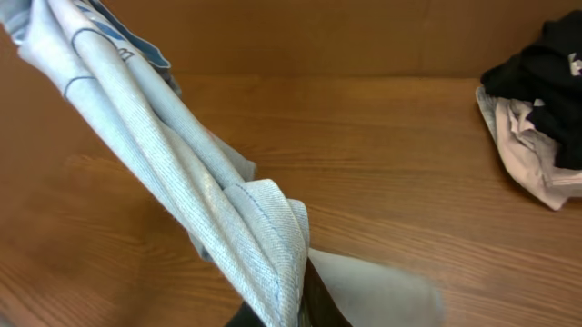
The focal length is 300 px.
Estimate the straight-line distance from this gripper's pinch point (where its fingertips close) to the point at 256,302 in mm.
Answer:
33

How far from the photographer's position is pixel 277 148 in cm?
67.1

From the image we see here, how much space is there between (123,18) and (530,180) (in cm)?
104.8

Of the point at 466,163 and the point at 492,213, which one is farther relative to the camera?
the point at 466,163

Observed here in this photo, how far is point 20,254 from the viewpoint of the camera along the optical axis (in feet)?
2.28

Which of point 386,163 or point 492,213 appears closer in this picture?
point 492,213

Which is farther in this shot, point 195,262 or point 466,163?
point 195,262

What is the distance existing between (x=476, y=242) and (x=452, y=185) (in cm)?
10.3

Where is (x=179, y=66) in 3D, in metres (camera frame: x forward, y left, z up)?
(0.965, 0.357, 0.314)

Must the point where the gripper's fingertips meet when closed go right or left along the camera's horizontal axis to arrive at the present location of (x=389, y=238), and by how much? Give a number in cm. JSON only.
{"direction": "right", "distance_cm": 16.6}

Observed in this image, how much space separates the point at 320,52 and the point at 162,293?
625 mm

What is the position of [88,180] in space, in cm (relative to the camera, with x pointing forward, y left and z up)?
(79.2, 54.0, -4.9)

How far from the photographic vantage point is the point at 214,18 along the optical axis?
2.425 feet

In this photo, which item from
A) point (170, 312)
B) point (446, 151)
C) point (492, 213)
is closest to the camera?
point (492, 213)

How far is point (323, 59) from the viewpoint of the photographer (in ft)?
2.42

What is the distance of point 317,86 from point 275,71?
0.15 metres

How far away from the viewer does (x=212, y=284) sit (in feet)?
1.70

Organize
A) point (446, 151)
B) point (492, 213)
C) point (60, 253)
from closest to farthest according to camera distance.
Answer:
1. point (492, 213)
2. point (446, 151)
3. point (60, 253)

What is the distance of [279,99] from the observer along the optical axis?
77.3cm

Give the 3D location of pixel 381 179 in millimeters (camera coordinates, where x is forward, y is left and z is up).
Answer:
(550, -174, -32)

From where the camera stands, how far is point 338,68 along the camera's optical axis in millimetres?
745

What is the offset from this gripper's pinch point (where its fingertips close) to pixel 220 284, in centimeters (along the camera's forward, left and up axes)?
(42.0, 11.8, -18.0)

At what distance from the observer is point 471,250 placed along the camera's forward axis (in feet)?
1.43

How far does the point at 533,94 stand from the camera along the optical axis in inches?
17.35

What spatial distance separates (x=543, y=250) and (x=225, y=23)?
77.8 cm

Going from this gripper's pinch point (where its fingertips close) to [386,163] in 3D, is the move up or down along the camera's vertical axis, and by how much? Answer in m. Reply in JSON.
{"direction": "up", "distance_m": 0.032}

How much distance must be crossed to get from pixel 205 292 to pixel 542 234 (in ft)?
1.75
